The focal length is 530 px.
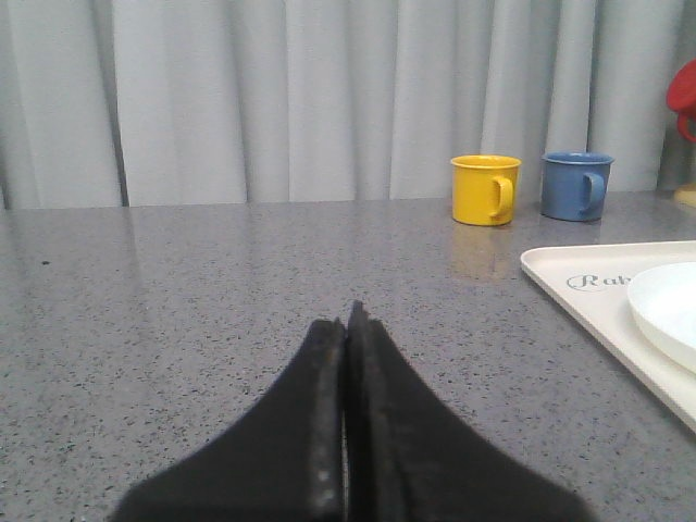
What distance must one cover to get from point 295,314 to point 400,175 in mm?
373

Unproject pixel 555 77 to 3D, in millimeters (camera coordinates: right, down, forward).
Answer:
(268, -207, 697)

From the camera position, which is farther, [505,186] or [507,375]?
[505,186]

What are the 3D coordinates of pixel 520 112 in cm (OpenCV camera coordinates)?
(22.2, -16.1, 69.5)

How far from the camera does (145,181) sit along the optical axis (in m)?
0.686

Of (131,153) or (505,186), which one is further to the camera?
(131,153)

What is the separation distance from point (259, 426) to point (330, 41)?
63.6 centimetres

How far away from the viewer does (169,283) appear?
44.8cm

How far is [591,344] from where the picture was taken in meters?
0.339

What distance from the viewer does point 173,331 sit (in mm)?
364

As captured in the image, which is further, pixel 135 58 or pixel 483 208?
pixel 135 58

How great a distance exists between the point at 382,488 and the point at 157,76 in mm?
662

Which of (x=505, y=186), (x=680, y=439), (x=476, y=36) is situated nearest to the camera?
(x=680, y=439)

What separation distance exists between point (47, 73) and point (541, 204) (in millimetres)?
604

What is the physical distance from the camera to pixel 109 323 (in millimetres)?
378

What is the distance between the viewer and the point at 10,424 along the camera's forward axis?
27.1cm

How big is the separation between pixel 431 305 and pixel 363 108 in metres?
0.370

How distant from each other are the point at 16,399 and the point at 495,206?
18.13 inches

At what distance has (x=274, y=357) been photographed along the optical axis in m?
0.329

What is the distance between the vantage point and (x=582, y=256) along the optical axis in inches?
18.67

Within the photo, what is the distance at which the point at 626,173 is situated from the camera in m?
0.734

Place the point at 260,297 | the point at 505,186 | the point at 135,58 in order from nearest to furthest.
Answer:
the point at 260,297, the point at 505,186, the point at 135,58

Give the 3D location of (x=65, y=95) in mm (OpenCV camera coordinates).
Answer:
(-338, -169, 642)
